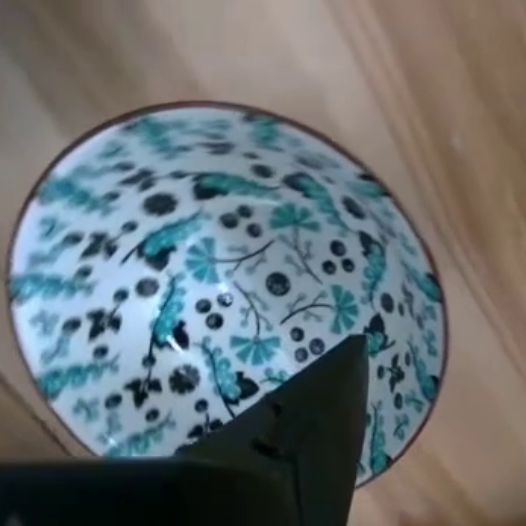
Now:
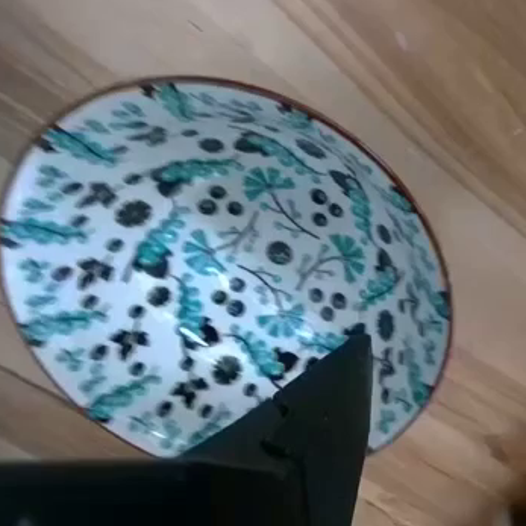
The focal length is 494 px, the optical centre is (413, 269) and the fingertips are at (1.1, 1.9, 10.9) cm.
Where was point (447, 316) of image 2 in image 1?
[431, 399]
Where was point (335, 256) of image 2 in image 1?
[329, 305]
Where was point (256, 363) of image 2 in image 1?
[216, 381]
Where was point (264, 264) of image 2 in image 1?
[259, 289]
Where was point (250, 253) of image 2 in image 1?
[250, 275]
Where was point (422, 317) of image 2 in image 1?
[402, 391]
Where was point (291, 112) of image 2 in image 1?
[368, 183]
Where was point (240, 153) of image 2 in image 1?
[283, 186]
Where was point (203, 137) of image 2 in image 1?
[260, 162]
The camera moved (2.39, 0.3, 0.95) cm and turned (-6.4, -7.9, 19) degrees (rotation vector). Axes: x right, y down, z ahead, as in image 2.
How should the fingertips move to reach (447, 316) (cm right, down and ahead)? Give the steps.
Match in image 1: (431, 399)
Lens distortion: small
Corrected for the turn = (431, 399) rotated by (6.4, 7.9, -19) degrees = (530, 320)
Disparity in x = 530 - 447 = 83 px
Pixels from centre = 530 - 413 = 117 px
Depth = (focal length * move right - pixels from centre * move ahead) / disparity = (494 * 2.39 - 117 * 0.95) / 83 = (1180.66 - 111.15) / 83 = 1069.51 / 83 = 12.9 cm
Right of the camera = (x - centre x) * depth / focal length = (447 - 413) * 12.9 / 494 = 0.9 cm
Down from the camera = (y - centre y) * depth / focal length = (316 - 269) * 12.9 / 494 = 1.2 cm
From the fingertips = (right, down, depth) - fingertips = (0.9, 1.2, 12.9) - (1.1, 1.9, 10.9) = (-0.2, -0.7, 2.0) cm
Between the fingers? no
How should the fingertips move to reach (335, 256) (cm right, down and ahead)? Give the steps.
Match in image 1: (329, 305)
Lens distortion: small
Corrected for the turn = (329, 305) rotated by (6.4, 7.9, -19) degrees = (404, 264)
Disparity in x = 404 - 335 = 69 px
Pixels from centre = 404 - 413 = -9 px
Depth = (focal length * move right - pixels from centre * move ahead) / disparity = (494 * 2.39 - (-9) * 0.95) / 69 = (1180.66 - (-8.55)) / 69 = 1189.21 / 69 = 17.2 cm
Right of the camera = (x - centre x) * depth / focal length = (335 - 413) * 17.2 / 494 = -2.7 cm
Down from the camera = (y - centre y) * depth / focal length = (256 - 269) * 17.2 / 494 = -0.5 cm
From the fingertips = (right, down, depth) - fingertips = (-2.7, -0.5, 17.2) - (1.1, 1.9, 10.9) = (-3.8, -2.4, 6.3) cm
Between the fingers? no
